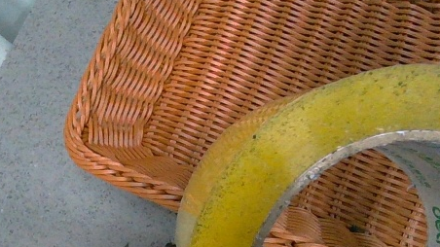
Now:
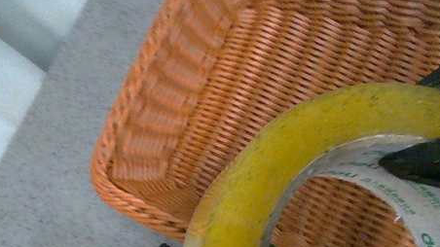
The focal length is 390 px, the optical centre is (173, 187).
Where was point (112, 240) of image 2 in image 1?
[87, 213]
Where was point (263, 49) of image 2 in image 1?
[240, 15]
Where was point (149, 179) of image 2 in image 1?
[125, 146]
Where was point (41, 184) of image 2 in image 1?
[9, 158]
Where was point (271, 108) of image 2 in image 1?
[248, 73]
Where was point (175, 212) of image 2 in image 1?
[154, 176]
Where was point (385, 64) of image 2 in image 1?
[359, 29]
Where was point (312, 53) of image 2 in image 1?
[289, 19]
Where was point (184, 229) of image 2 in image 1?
[165, 192]
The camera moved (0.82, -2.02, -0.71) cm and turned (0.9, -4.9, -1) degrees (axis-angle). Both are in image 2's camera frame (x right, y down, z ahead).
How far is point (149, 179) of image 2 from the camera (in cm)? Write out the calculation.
Match in image 1: (125, 146)
Lens distortion: small
Without the rotation = (125, 146) rotated by (-0.9, 4.9, 1) degrees = (159, 152)
Disparity in y = 152 − 179 = -27 px
Pixels from centre = 152 − 187 = -35 px
Depth = (focal length × move down − pixels from centre × move ahead) / disparity = (390 × (-2.02) − (-35) × (-0.71)) / (-27) = (-787.8 − 24.85) / (-27) = -812.65 / (-27) = 30.1 cm
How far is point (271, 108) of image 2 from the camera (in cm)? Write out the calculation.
Match in image 1: (248, 73)
Lens distortion: small
Without the rotation = (248, 73) rotated by (-0.9, 4.9, 1) degrees = (285, 79)
Disparity in y = 79 − 108 = -29 px
Pixels from centre = 79 − 187 = -108 px
Depth = (focal length × move down − pixels from centre × move ahead) / disparity = (390 × (-2.02) − (-108) × (-0.71)) / (-29) = (-787.8 − 76.68) / (-29) = -864.48 / (-29) = 29.8 cm
